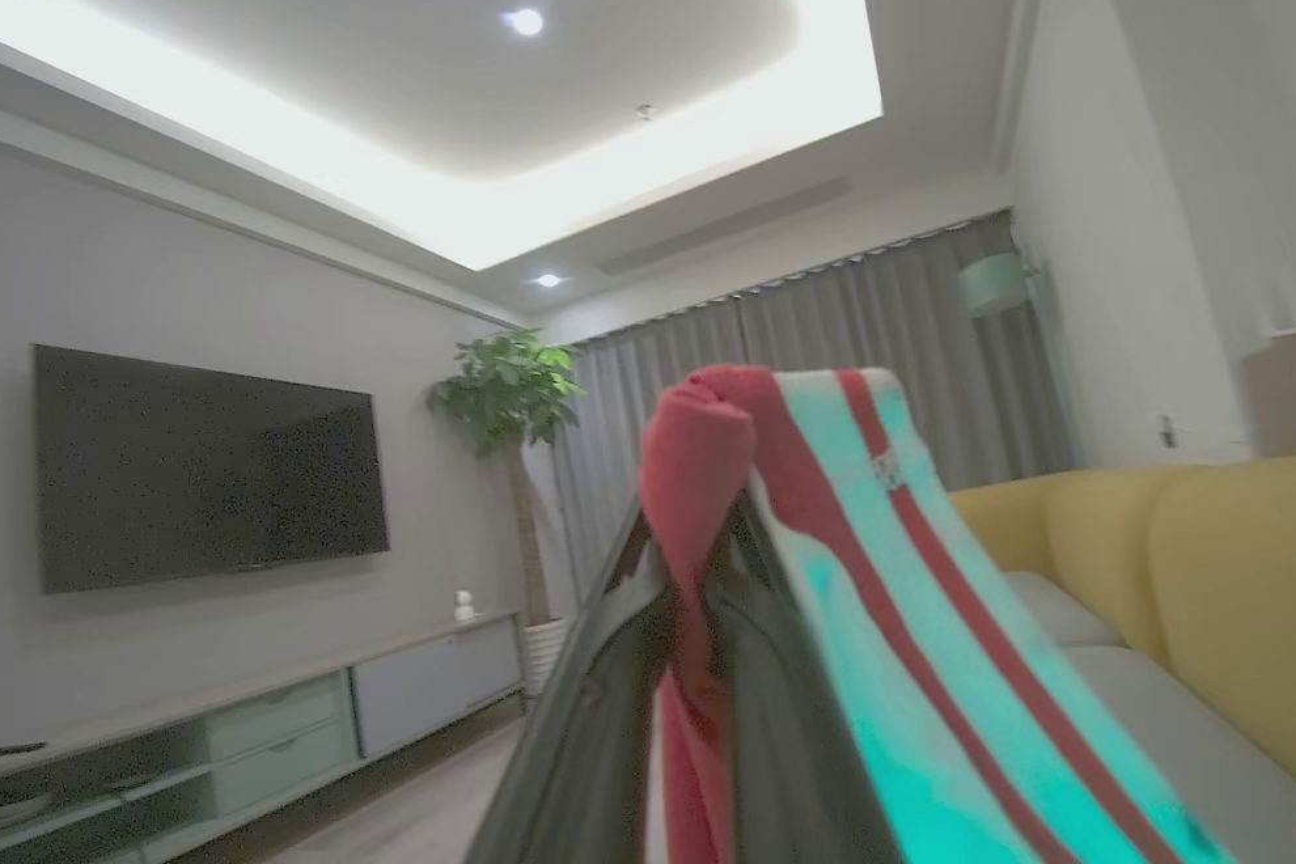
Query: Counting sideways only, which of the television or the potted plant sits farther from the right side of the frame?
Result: the television
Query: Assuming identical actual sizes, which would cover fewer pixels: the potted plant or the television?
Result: the potted plant
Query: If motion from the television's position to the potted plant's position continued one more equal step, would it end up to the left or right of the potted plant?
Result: right
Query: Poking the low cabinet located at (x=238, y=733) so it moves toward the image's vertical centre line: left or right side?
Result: left
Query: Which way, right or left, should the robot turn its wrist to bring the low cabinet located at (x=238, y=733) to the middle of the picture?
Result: left
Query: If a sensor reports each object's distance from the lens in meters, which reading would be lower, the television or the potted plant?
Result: the television
